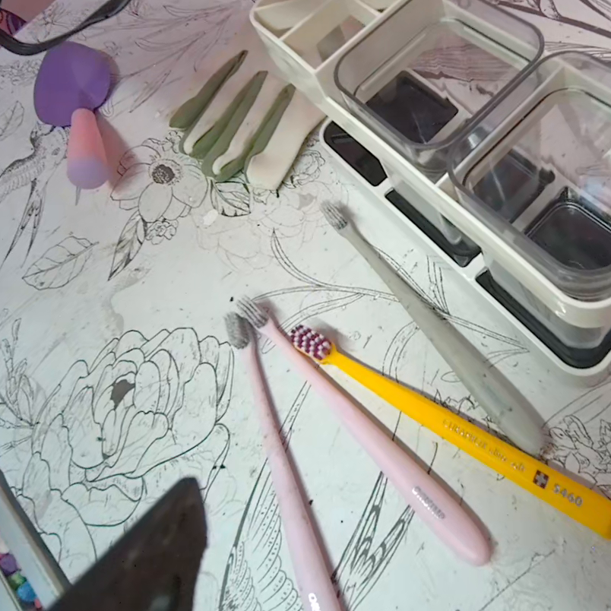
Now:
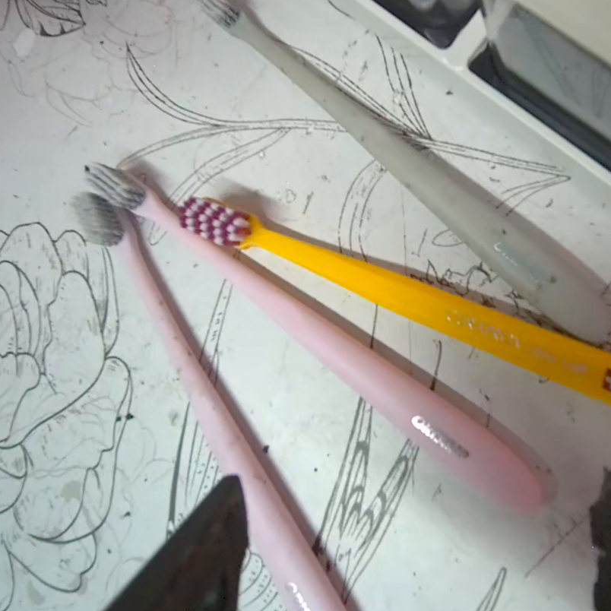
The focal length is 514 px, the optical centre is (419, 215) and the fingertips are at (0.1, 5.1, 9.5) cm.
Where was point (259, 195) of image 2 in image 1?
[337, 332]
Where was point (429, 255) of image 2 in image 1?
[438, 386]
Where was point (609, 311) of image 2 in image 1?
[544, 438]
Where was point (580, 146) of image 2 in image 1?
[534, 333]
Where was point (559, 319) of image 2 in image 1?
[513, 437]
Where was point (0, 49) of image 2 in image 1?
[194, 218]
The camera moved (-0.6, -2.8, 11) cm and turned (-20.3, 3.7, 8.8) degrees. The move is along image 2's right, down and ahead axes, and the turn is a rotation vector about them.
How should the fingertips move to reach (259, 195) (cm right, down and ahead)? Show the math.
In image 1: (337, 332)
Lens distortion: small
Corrected for the turn = (337, 332) rotated by (20.3, -3.7, -8.8) degrees = (309, 162)
Parallax in x = 309 - 259 = 50 px
Pixels from centre = 309 - 419 = -110 px
Depth = (focal length × move right - pixels from centre × move ahead) / parallax = (514 × (-0.6) - (-110) × 11) / 50 = (-308.4 - (-1210)) / 50 = 901.6 / 50 = 18.0 cm
Right of the camera = (x - centre x) × depth / focal length = (259 - 419) × 18.0 / 514 = -5.6 cm
Down from the camera = (y - centre y) × depth / focal length = (195 - 215) × 18.0 / 514 = -0.7 cm
From the fingertips = (right, down, depth) - fingertips = (-5.6, -0.7, 18.0) - (0.1, 5.1, 9.5) = (-5.7, -5.8, 8.5) cm
Would closing now pinch that exact spot? no
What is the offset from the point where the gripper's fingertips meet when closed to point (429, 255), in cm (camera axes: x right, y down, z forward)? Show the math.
In image 1: (438, 386)
Lens distortion: small, but non-square pixels can throw off triangulation
Depth by eye ≈ 16.8 cm
Right of the camera = (x - centre x) × depth / focal length = (429 - 419) × 16.8 / 514 = 0.3 cm
Down from the camera = (y - centre y) × depth / focal length = (255 - 215) × 16.8 / 514 = 1.3 cm
From the fingertips = (right, down, depth) - fingertips = (0.3, 1.3, 16.8) - (0.1, 5.1, 9.5) = (0.2, -3.8, 7.3) cm
Would closing now pinch that exact spot? no
